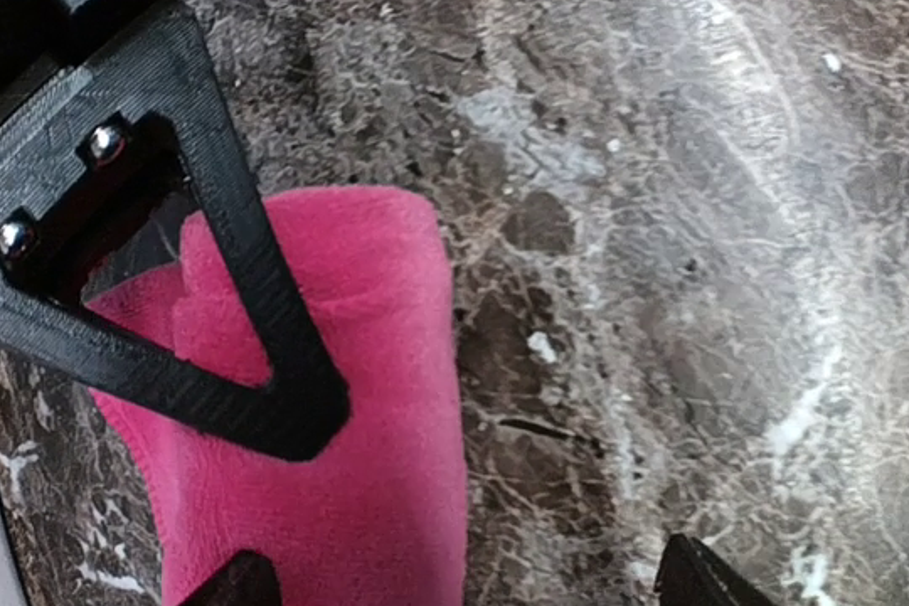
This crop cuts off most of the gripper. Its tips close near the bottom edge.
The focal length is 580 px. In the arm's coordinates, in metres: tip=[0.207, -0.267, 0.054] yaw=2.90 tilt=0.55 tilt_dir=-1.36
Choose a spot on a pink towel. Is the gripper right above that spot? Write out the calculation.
Pink towel: at (361, 527)
Where the gripper would land: (516, 503)
Error right in the picture ≈ -0.021 m
Error up in the picture ≈ 0.007 m (measured in the arm's xy plane; from this camera angle, the point appears below the landing spot)
Picture right, in the arm's axes = (cos(yaw), sin(yaw)) = (cos(2.90), sin(2.90)) = (-0.971, 0.239)
Picture up, in the arm's axes = (-sin(yaw), cos(yaw)) = (-0.239, -0.971)
Move = error right * picture right + error up * picture up = -0.021 * (-0.971, 0.239) + 0.007 * (-0.239, -0.971) = (0.019, -0.012) m
Target = tip + move = (0.207, -0.267) + (0.019, -0.012) = (0.226, -0.279) m
Length of the move = sqrt(0.019^2 + (-0.012)^2) = 0.022 m
Lined up (within 0.02 m)? 0.022 >= 0.02, so no
